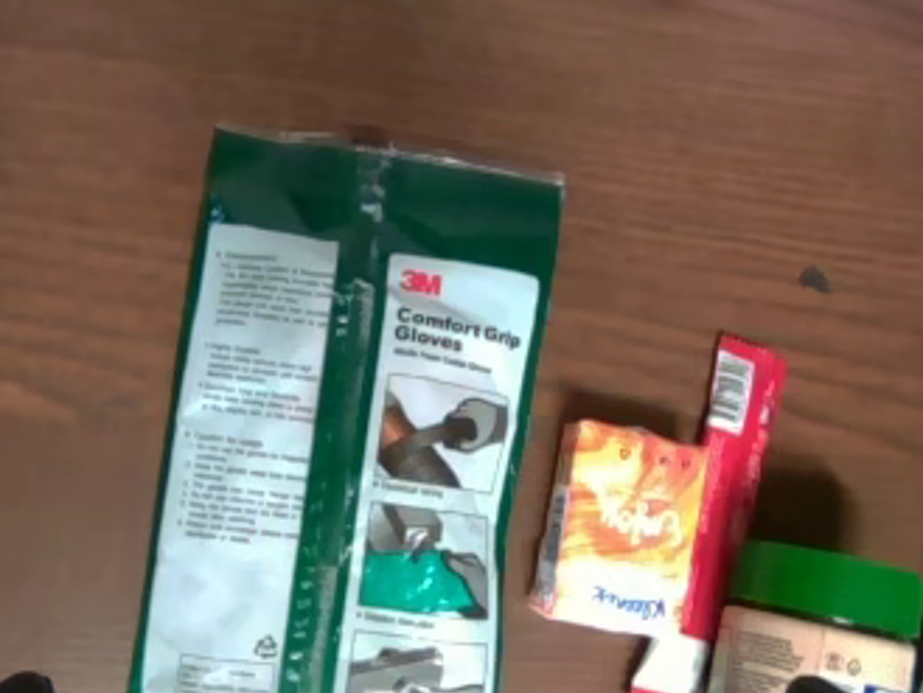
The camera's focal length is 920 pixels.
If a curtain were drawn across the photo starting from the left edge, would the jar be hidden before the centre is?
no
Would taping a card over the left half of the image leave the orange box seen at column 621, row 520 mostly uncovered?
yes
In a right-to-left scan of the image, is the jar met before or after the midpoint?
before
